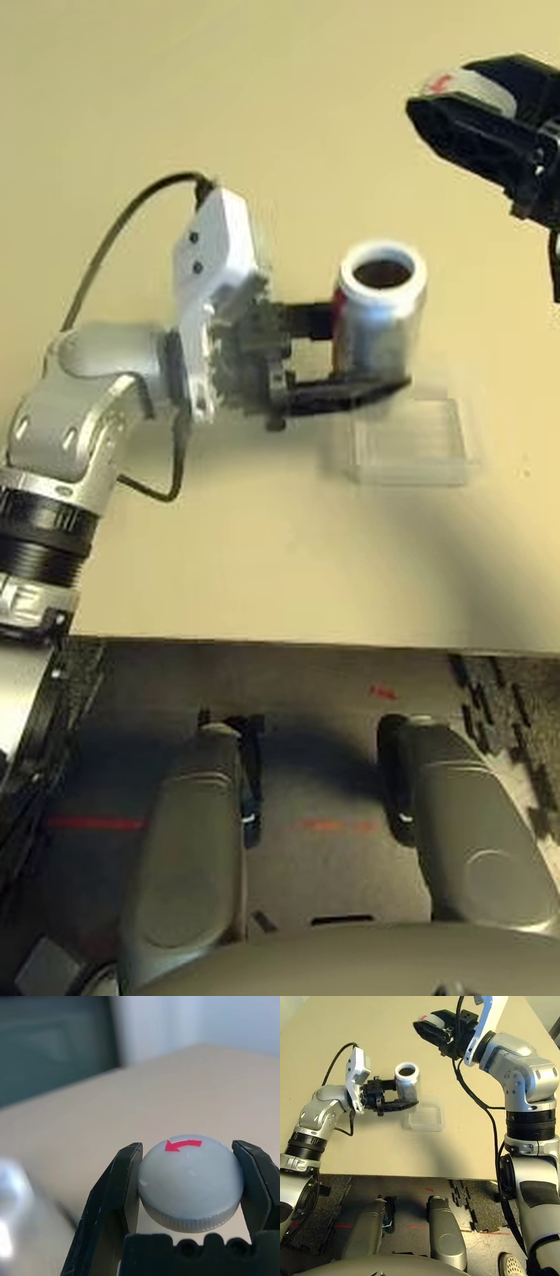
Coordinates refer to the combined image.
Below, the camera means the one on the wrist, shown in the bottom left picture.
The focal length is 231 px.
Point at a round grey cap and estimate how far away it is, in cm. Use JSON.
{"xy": [191, 1181], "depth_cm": 10.2}
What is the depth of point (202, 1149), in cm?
11.8
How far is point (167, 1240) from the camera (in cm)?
6.2
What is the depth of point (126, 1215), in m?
0.084
